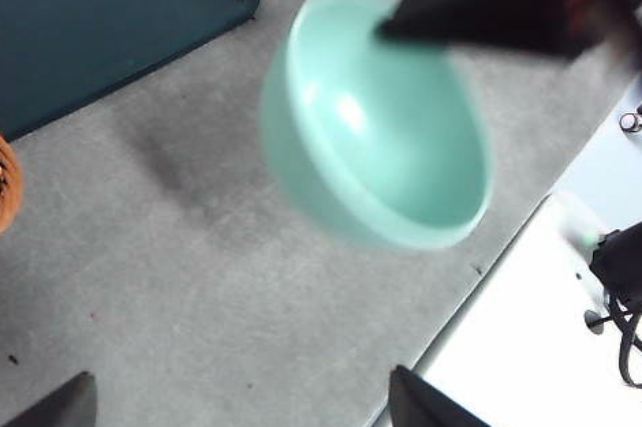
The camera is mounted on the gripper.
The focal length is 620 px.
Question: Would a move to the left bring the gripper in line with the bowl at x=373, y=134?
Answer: no

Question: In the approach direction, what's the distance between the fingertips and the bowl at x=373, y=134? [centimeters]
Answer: 22.7 centimeters

